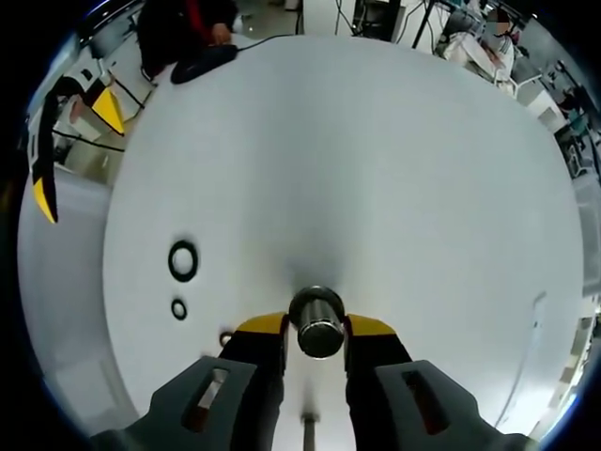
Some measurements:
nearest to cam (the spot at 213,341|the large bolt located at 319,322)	large bolt located at 319,322
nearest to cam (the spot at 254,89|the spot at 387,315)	spot at 387,315
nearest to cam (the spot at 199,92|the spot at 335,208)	spot at 335,208
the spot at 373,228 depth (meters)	0.144
